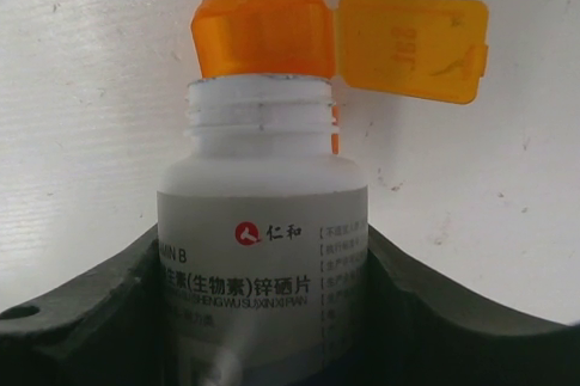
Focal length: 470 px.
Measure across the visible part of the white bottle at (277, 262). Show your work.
True size ≈ 4.5 cm
Edge pixels: (162, 262), (364, 262)
Size in the image = 364 - 162 = 202 px
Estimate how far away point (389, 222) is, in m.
0.21
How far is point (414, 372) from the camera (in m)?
0.07
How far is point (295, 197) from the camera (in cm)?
9.2
